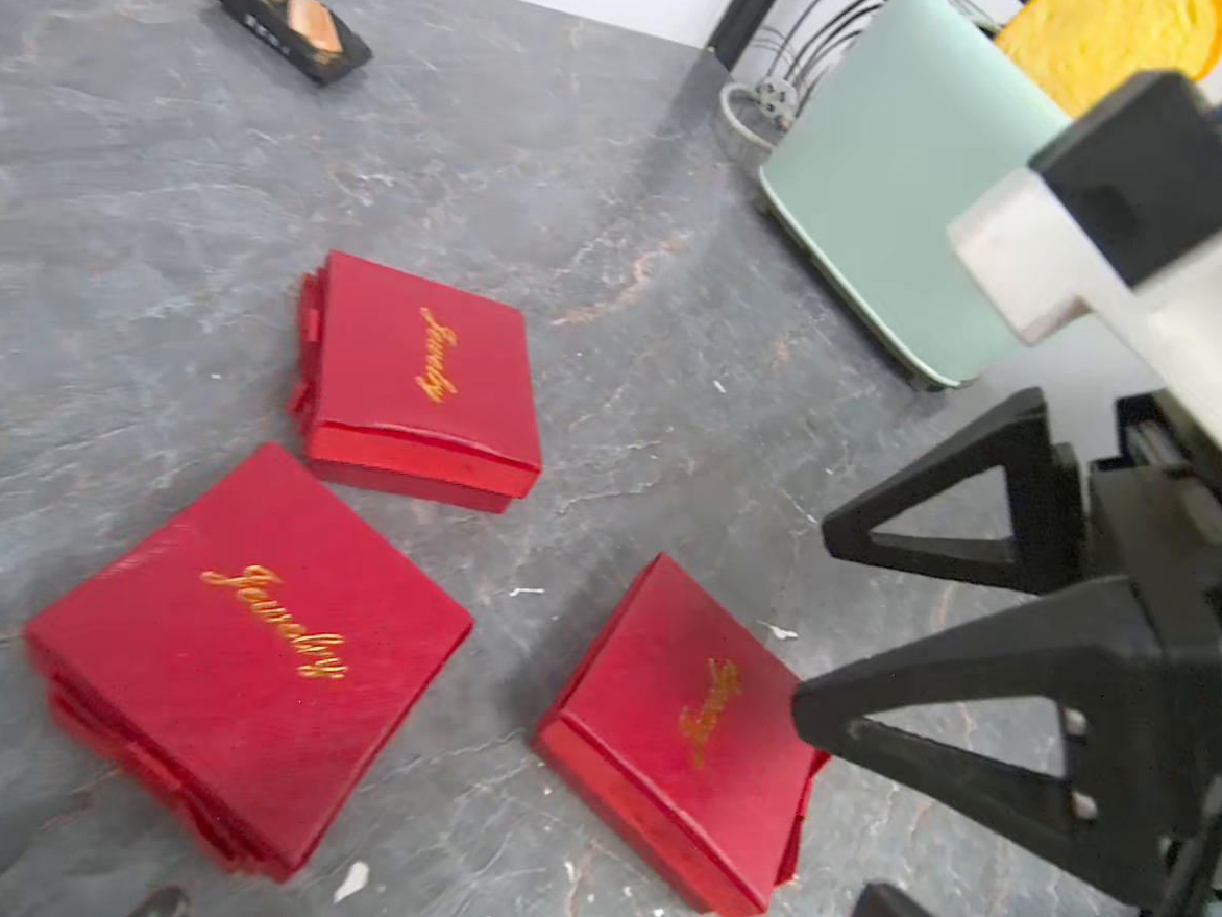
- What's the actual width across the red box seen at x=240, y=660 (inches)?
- The red box seen at x=240, y=660 measures 3.2 inches across.
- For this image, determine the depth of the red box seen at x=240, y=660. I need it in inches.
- The camera is separated from the red box seen at x=240, y=660 by 7.2 inches.
